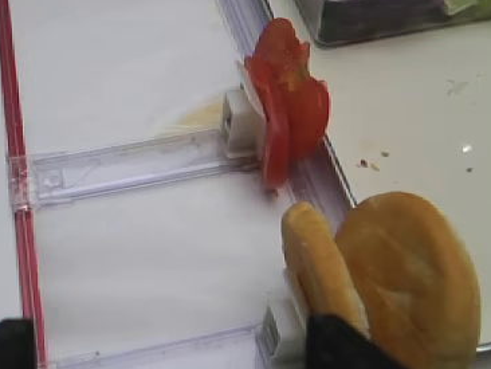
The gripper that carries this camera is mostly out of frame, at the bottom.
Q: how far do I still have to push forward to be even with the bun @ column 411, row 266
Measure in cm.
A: 15 cm.
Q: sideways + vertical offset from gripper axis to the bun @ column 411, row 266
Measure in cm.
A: Right 10 cm; down 5 cm.
